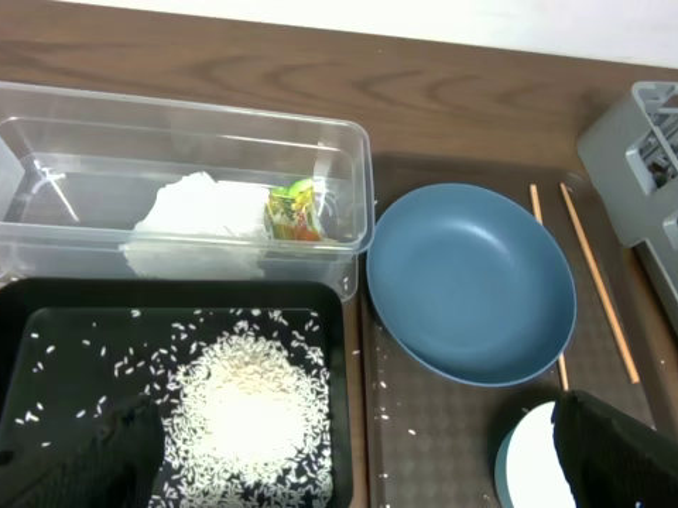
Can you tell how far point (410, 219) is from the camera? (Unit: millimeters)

I'd estimate 457 mm.

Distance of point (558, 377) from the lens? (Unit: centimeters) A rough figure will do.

Close to 43 cm.

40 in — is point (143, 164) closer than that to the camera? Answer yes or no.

Yes

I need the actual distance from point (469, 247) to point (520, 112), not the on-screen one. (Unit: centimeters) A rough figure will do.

My estimate is 24 cm.

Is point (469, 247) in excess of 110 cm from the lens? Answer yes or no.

No

